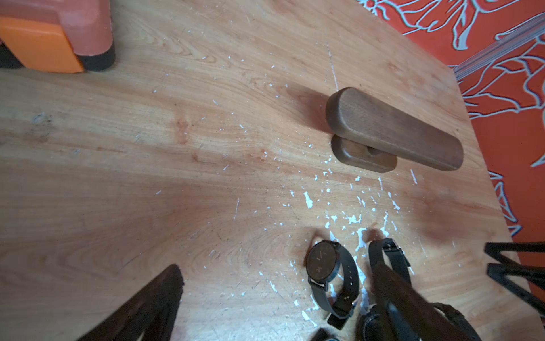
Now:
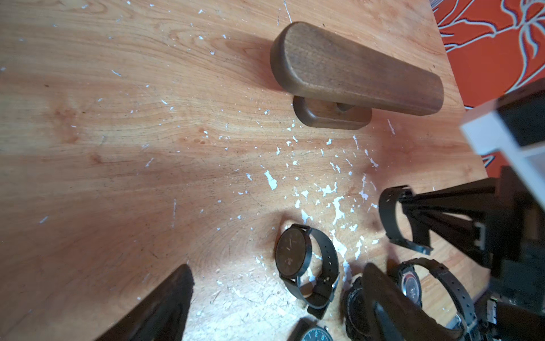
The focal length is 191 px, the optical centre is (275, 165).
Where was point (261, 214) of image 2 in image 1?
[298, 226]
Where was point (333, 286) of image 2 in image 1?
[353, 303]
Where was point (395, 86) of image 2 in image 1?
[420, 142]
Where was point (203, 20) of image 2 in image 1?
[274, 73]
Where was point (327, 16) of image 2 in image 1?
[363, 78]
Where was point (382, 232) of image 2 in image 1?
hidden
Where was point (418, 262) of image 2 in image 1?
[434, 304]
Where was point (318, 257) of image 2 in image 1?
[340, 277]
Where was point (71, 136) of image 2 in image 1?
[183, 140]
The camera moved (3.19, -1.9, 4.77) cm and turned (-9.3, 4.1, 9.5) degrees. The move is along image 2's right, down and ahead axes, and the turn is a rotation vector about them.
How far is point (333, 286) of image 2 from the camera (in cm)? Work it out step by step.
In image 1: (353, 303)
Lens distortion: small, but non-square pixels can throw off triangulation
Estimated depth ≈ 18.7 cm
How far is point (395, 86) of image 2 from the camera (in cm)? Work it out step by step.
In image 1: (420, 142)
Lens distortion: small, but non-square pixels can throw off triangulation
Estimated depth ≈ 20.3 cm
